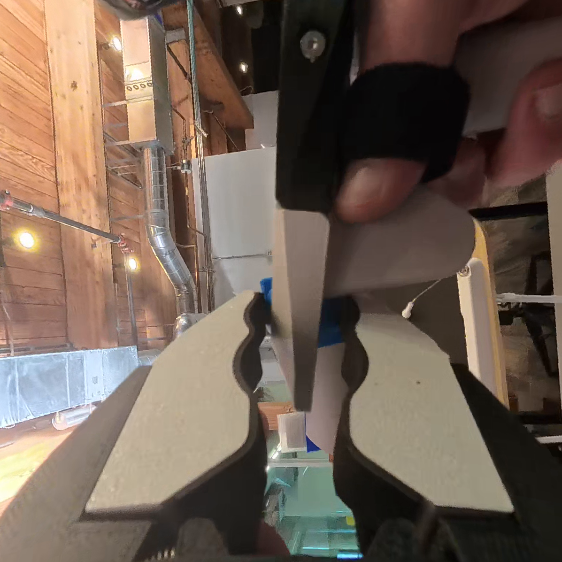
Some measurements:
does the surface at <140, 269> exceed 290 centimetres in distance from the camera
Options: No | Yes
Yes
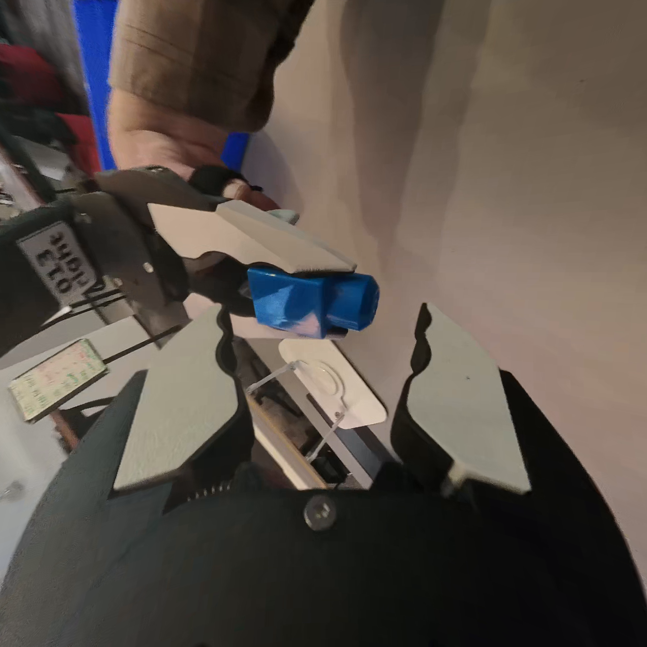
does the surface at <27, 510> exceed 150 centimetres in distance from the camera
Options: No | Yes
Yes
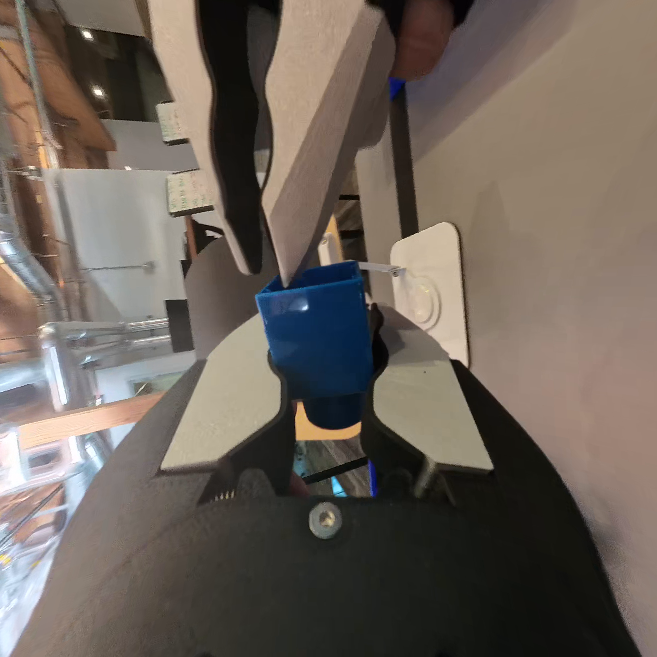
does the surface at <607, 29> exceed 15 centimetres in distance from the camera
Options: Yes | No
Yes
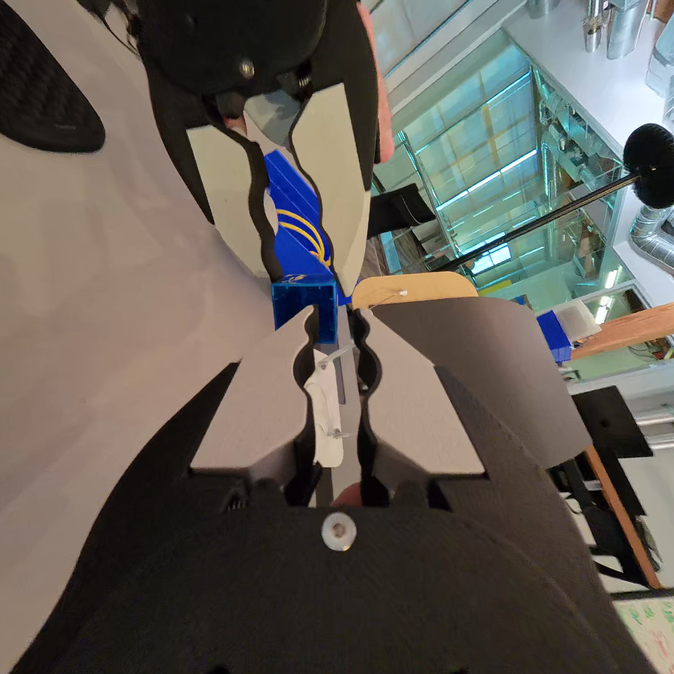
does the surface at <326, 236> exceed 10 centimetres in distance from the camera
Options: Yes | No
Yes
